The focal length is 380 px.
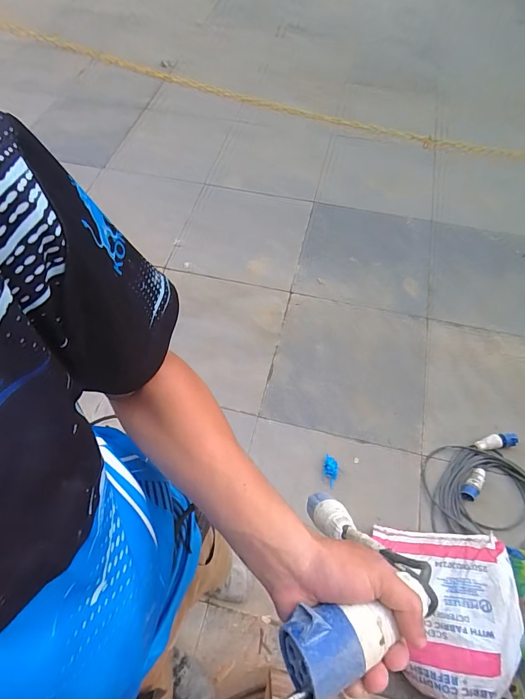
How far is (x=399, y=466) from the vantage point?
49.68 inches

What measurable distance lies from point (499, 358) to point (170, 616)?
1.40 m

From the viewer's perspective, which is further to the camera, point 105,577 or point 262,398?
point 262,398

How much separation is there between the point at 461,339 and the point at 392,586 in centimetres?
134.5

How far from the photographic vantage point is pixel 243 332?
4.961ft

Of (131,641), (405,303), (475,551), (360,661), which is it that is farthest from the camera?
(405,303)

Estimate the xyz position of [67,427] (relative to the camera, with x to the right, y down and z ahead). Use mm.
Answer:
(-102, 41, 196)

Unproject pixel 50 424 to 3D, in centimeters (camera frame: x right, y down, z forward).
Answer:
(-10.5, 3.7, 18.8)

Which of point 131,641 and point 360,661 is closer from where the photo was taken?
point 360,661

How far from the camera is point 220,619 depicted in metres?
1.08

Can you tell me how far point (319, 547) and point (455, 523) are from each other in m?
1.10

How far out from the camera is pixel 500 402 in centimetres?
133.3

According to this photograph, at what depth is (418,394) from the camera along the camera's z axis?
1.36 m

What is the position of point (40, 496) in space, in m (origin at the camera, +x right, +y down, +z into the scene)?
(-0.112, 0.074, 0.190)

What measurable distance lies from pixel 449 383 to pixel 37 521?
55.76 inches

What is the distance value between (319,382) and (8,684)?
1278mm

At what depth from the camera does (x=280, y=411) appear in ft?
4.49

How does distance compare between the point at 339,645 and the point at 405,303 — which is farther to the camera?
the point at 405,303

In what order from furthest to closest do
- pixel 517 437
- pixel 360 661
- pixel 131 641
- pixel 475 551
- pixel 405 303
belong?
pixel 405 303, pixel 517 437, pixel 475 551, pixel 131 641, pixel 360 661

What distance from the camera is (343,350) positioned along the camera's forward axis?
4.869 feet

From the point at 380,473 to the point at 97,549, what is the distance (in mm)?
1156

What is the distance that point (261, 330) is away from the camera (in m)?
1.53

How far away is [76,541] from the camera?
0.23 m
